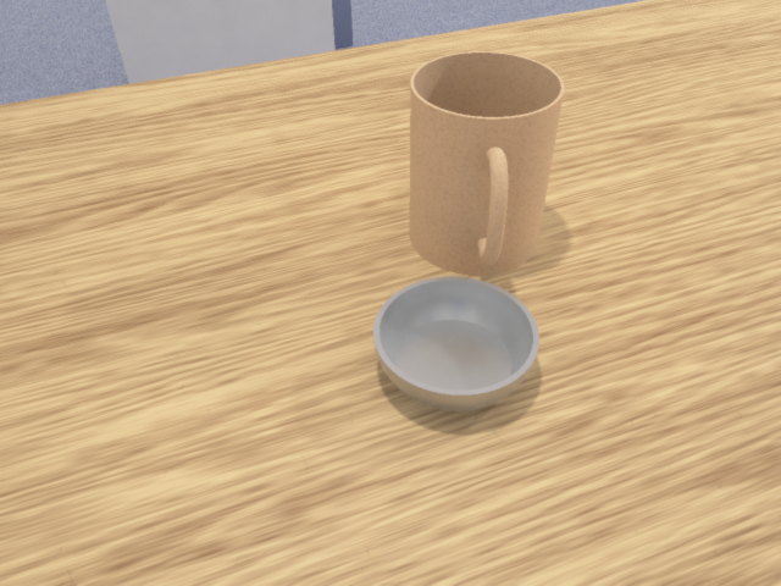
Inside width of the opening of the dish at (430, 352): 8.7 centimetres
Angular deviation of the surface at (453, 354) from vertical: 90°
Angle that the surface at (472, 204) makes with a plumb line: 0°
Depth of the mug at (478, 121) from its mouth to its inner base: 11.3 centimetres
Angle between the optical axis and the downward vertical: 48°
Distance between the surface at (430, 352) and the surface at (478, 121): 13.8 centimetres
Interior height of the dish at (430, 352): 2.5 centimetres
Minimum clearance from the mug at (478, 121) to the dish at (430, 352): 1.3 centimetres
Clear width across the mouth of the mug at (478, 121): 9.1 centimetres
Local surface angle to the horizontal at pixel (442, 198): 90°
